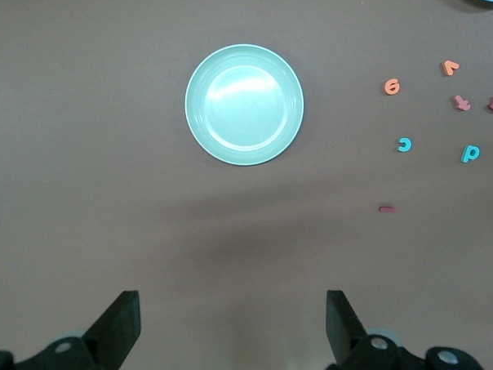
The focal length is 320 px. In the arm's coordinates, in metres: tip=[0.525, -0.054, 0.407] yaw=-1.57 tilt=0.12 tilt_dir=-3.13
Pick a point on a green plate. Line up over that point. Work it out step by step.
Green plate: at (245, 100)
Spot straight below the gripper: (247, 165)
Gap right in the picture ≈ -0.003 m
Gap up in the picture ≈ 0.115 m
Picture right, in the arm's axes = (cos(yaw), sin(yaw)) = (cos(-1.57), sin(-1.57)) = (0.001, -1.000)
Picture up, in the arm's axes = (-sin(yaw), cos(yaw)) = (1.000, 0.001)
Move = gap right · picture right + gap up · picture up = -0.003 · (0.001, -1.000) + 0.115 · (1.000, 0.001) = (0.115, 0.003) m
Goal = tip + move = (0.525, -0.054) + (0.115, 0.003) = (0.640, -0.051) m
Distance to move = √(0.115² + 0.003²) = 0.115 m
Lined up already (within 0.02 m)? 0.115 ≥ 0.02, so no
